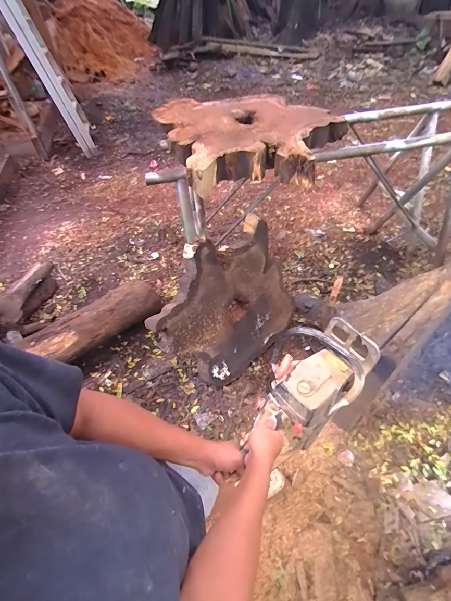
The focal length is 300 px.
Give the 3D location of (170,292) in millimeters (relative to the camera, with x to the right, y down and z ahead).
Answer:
(-340, -50, 1845)

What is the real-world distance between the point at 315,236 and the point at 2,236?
86.14 inches

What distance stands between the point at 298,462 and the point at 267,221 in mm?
1602

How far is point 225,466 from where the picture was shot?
22.22 inches

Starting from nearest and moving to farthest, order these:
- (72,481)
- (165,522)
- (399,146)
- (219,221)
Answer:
(72,481)
(165,522)
(399,146)
(219,221)

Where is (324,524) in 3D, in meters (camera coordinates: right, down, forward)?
(0.356, 0.803, 1.070)

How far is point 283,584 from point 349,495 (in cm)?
37.1

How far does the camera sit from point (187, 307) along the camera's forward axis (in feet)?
4.078

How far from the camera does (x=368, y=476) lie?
1166 millimetres

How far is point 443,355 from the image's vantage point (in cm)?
147.0

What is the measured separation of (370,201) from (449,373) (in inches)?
55.82

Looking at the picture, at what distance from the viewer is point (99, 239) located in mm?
2142

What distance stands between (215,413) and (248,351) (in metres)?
0.325

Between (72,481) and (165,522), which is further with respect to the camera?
(165,522)

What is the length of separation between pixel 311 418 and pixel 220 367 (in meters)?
0.773

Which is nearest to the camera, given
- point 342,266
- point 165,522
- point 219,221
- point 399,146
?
point 165,522

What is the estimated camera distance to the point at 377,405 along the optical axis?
1.348m

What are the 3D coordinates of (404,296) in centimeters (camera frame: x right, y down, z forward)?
(70.7, -1.7, 117.4)

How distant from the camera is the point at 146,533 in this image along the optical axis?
306 millimetres

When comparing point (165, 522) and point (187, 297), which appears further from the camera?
point (187, 297)

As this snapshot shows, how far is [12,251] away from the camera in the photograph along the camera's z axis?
2021mm

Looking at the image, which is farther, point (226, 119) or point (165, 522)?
point (226, 119)

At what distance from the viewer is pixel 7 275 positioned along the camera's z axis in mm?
1853
